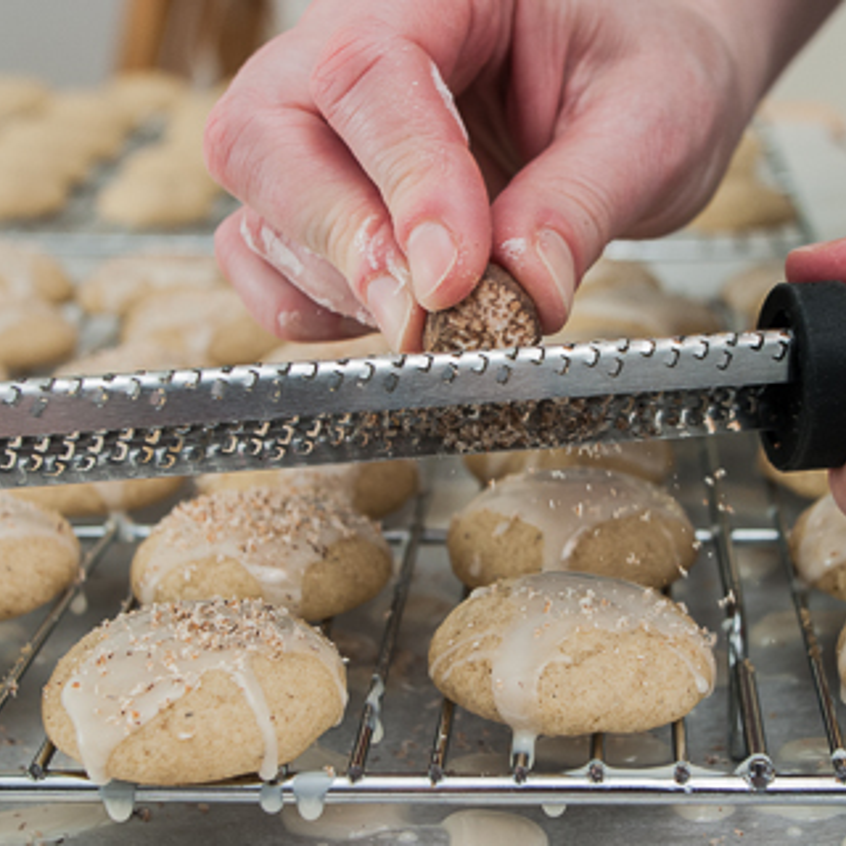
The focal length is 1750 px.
farther from camera (the spot at pixel <514, 519> vs the spot at pixel <313, 686>) = the spot at pixel <514, 519>
farther from camera (the spot at pixel <183, 551> vs the glazed cookie at pixel <194, 693>) = the spot at pixel <183, 551>
distance from camera to the black rubber handle = 0.302 m
viewer distance to the spot at pixel <506, 323> = 0.310 m
the glazed cookie at pixel <194, 693> to the black rubber handle at pixel <842, 363> straight line = 0.125 m
line length the spot at pixel <313, 686> to the spot at pixel <514, 519> = 0.068 m
d(the spot at pixel <506, 323>, the spot at pixel <183, 551>) = 0.089 m
